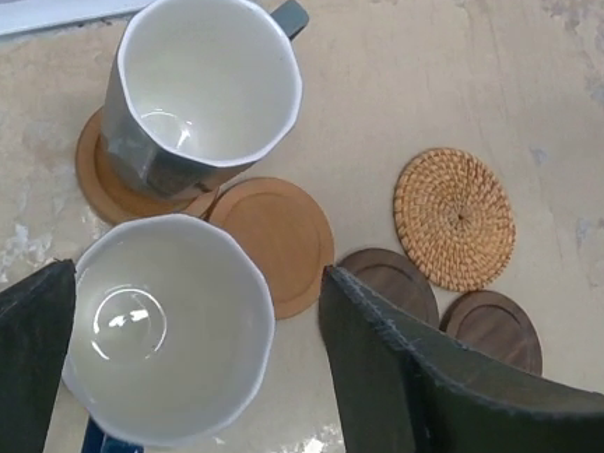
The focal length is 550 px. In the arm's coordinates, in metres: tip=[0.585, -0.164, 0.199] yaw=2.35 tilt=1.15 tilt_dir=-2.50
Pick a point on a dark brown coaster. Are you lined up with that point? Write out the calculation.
Dark brown coaster: at (380, 267)
Where the gripper would land, going straight down: (118, 313)
Error right in the picture ~ 0.176 m
Error up in the picture ~ 0.034 m
Picture right, in the arm's axes = (cos(yaw), sin(yaw)) = (cos(2.35), sin(2.35)) = (-0.703, 0.711)
Picture up, in the arm's axes = (-sin(yaw), cos(yaw)) = (-0.711, -0.703)
Move = error right * picture right + error up * picture up = 0.176 * (-0.703, 0.711) + 0.034 * (-0.711, -0.703) = (-0.148, 0.101) m
Target = tip + move = (0.585, -0.164) + (-0.148, 0.101) = (0.437, -0.063) m
Length of the move = sqrt((-0.148)**2 + 0.101**2) = 0.179 m
Lined up (within 0.02 m)? 0.179 >= 0.02, so no
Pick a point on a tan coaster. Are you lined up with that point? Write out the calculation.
Tan coaster: at (456, 228)
Where the gripper would land, going straight down: (118, 313)
Error right in the picture ~ 0.244 m
Error up in the picture ~ 0.067 m
Picture right, in the arm's axes = (cos(yaw), sin(yaw)) = (cos(2.35), sin(2.35)) = (-0.703, 0.711)
Picture up, in the arm's axes = (-sin(yaw), cos(yaw)) = (-0.711, -0.703)
Move = error right * picture right + error up * picture up = 0.244 * (-0.703, 0.711) + 0.067 * (-0.711, -0.703) = (-0.219, 0.126) m
Target = tip + move = (0.585, -0.164) + (-0.219, 0.126) = (0.366, -0.038) m
Length of the move = sqrt((-0.219)**2 + 0.126**2) = 0.253 m
Lined up (within 0.02 m)? 0.253 >= 0.02, so no
